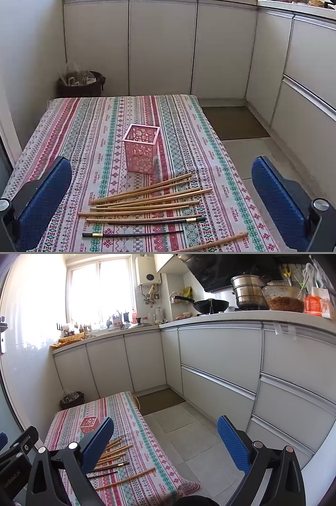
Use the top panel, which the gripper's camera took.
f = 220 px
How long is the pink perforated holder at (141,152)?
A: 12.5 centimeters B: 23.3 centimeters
A
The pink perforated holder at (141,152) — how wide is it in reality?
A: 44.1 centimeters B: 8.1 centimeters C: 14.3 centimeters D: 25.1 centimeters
B
